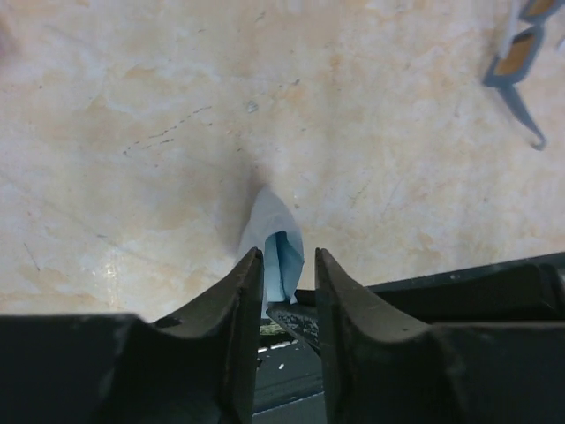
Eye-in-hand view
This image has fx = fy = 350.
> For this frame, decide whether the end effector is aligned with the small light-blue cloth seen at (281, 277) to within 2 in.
Yes
